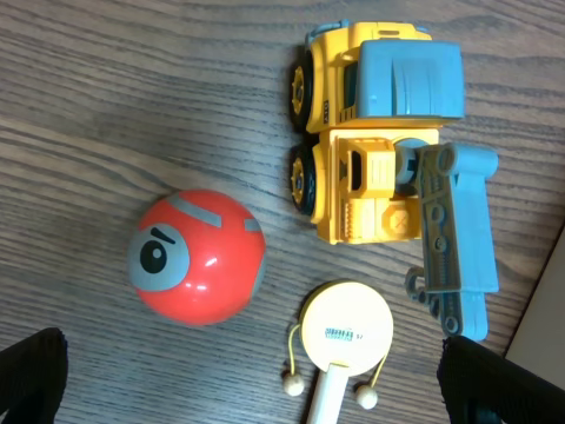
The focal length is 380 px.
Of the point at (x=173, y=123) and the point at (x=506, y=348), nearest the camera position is the point at (x=173, y=123).
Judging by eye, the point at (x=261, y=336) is 20 centimetres from the camera.
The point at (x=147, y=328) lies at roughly 19 centimetres from the camera.
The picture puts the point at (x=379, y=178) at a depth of 14 centimetres.
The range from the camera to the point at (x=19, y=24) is 17 centimetres.
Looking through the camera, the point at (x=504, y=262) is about 23 centimetres away.
